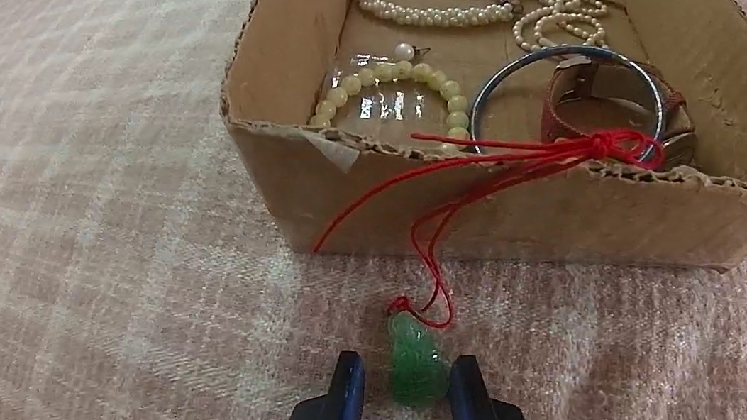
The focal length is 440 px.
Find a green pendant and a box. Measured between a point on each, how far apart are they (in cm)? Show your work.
Green pendant: pixel (418, 365), depth ≈ 12.3 cm
Box: pixel (709, 215), depth ≈ 8.8 cm
Difference across the image ≈ 8.3 cm
Depth difference = 12.3 - 8.8 = 3.5 cm
Straight-line distance = sqrt(difference across the image^2 + depth difference^2) = sqrt(8.3^2 + 3.5^2) = 9.0 cm
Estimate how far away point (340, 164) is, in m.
0.082
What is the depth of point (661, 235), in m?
0.103
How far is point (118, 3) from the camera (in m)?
0.236
